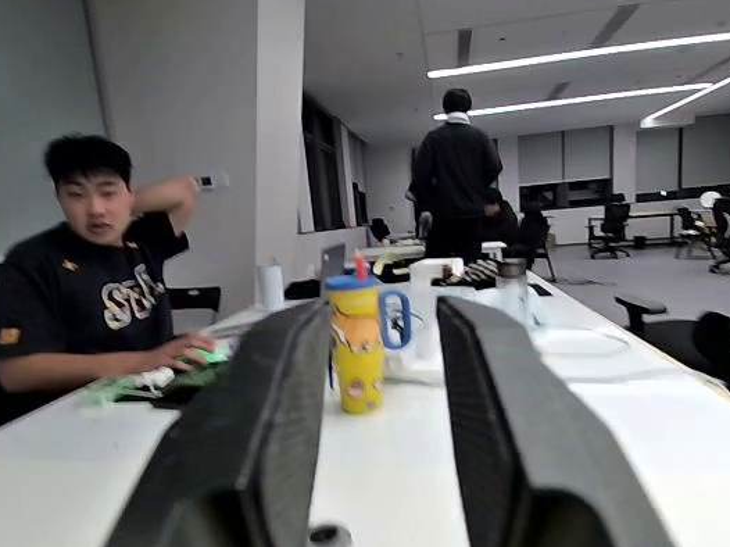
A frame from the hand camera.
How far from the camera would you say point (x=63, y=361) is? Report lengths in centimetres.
87.4 centimetres
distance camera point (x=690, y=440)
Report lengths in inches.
19.1 inches
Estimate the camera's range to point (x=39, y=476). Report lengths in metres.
0.539 metres
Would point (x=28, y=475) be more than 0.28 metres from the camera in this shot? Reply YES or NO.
YES
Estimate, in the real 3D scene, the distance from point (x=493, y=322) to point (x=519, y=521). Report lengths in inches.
1.3 inches
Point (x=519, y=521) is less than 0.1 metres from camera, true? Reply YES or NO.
YES
